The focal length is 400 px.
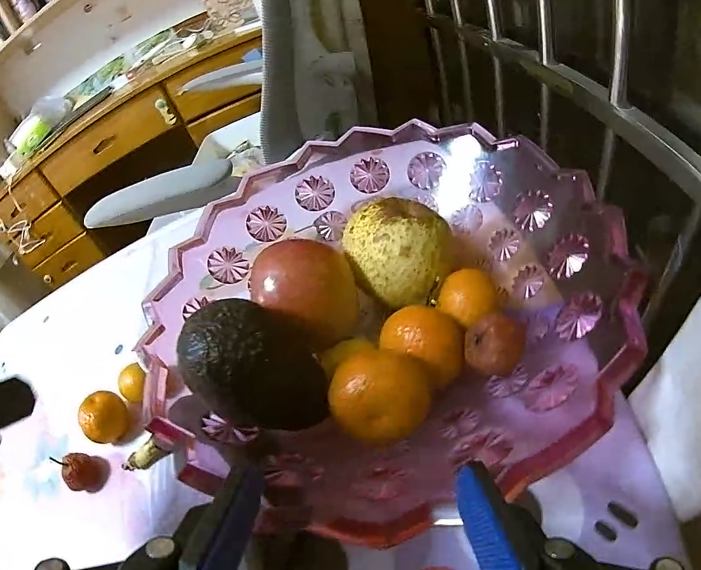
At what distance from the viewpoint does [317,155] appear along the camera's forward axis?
0.298 metres

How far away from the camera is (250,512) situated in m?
0.090

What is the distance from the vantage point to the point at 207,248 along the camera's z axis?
26.7cm

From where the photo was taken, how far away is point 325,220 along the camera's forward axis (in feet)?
0.972

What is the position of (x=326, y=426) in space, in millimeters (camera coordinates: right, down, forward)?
(-12, 69, 188)

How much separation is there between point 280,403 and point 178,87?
3.562ft

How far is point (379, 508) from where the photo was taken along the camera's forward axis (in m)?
0.125

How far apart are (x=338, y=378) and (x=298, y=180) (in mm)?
175

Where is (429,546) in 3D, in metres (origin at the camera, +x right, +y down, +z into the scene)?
(0.039, 0.125, 0.162)

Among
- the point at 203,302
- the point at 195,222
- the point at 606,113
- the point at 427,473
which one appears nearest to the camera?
the point at 427,473

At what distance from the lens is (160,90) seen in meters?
0.942

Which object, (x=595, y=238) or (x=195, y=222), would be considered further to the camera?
(x=195, y=222)

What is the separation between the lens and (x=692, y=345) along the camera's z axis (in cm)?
12.0

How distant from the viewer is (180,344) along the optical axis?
0.587ft

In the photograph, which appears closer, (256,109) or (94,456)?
(94,456)

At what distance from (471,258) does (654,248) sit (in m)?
0.200

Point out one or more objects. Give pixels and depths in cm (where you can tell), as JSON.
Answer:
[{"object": "pink glass fruit bowl", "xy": [587, 254]}, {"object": "red apple", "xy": [305, 286], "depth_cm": 20.7}, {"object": "dark avocado", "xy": [252, 365], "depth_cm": 16.5}, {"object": "yellow pear", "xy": [400, 254], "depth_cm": 21.5}]

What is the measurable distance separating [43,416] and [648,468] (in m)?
0.486
